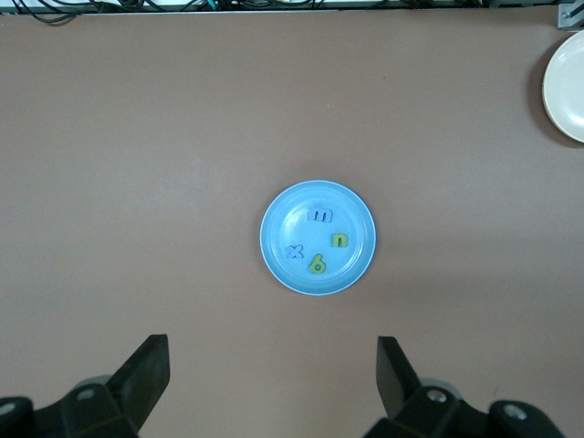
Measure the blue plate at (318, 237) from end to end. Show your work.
Actual size ~ 20.1 cm
Edge pixels: (260, 237), (376, 237)
Size in the image = 376 - 260 = 116 px
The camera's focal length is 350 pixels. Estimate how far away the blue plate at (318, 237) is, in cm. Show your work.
Distance from the camera = focal length * actual size / size in the image = 350 * 20.1 / 116 = 60.6 cm
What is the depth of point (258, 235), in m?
0.639
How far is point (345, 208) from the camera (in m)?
0.626
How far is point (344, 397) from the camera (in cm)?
64.5
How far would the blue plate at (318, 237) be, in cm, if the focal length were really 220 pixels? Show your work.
Distance from the camera = focal length * actual size / size in the image = 220 * 20.1 / 116 = 38.1 cm
